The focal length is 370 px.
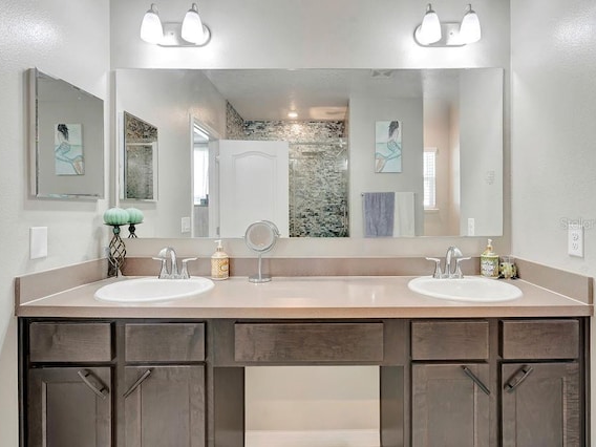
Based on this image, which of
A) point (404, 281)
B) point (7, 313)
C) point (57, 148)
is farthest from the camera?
point (404, 281)

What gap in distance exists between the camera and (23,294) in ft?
4.31

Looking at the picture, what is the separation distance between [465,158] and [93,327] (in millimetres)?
1860

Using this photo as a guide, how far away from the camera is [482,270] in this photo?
6.22 ft

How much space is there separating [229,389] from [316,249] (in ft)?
2.57

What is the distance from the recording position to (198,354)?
1.33 metres

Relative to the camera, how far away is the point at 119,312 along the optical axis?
1.30 meters

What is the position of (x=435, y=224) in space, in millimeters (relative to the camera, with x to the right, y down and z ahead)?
(710, 3, 1939)

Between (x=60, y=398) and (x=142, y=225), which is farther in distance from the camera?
(x=142, y=225)

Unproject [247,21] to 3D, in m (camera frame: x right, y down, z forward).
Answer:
(-0.26, -1.04, 1.90)

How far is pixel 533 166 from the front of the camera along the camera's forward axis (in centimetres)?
173

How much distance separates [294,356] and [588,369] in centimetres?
104

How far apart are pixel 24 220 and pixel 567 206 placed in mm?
2055

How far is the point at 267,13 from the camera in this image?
6.25ft

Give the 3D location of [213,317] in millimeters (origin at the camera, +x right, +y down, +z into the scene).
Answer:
(-302, 336, 1319)

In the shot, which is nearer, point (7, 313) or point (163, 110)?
point (7, 313)

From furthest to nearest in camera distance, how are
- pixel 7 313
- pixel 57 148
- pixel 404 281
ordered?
1. pixel 404 281
2. pixel 57 148
3. pixel 7 313

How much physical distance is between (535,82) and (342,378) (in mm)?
1713

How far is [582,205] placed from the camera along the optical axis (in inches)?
54.6

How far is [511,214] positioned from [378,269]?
0.74 meters

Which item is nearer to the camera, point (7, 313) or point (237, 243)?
point (7, 313)

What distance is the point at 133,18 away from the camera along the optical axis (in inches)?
74.8

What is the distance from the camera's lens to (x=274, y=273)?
6.28 ft
